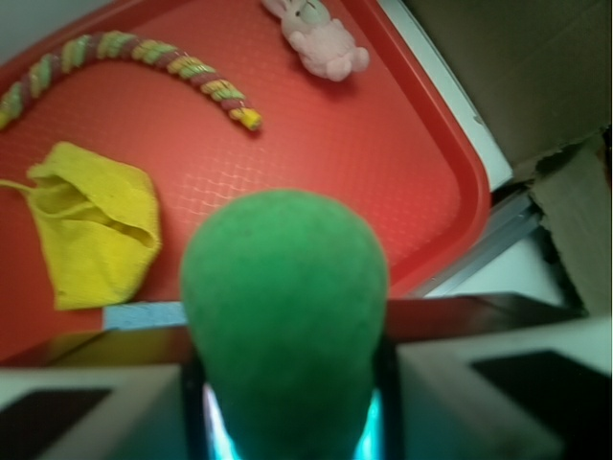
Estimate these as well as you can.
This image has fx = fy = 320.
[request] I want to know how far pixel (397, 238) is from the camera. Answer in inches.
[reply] approximately 9.5 inches
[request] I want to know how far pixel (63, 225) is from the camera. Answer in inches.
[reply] approximately 7.3 inches
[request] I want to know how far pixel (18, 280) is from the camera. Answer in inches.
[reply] approximately 8.1 inches
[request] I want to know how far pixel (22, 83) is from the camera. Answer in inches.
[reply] approximately 8.1 inches
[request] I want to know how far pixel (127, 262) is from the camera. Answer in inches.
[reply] approximately 7.6 inches
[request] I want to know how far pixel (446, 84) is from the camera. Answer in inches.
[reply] approximately 10.4 inches
